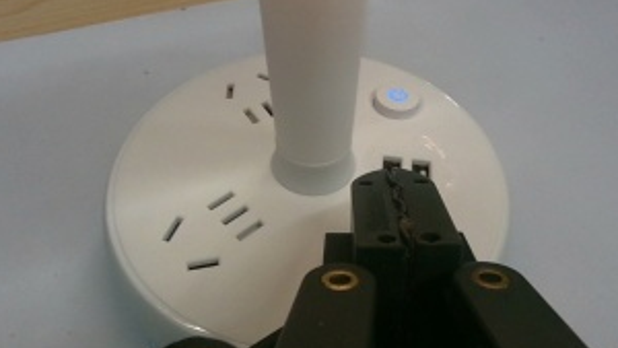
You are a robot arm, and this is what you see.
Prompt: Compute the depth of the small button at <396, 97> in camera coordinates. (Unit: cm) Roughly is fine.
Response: 15 centimetres

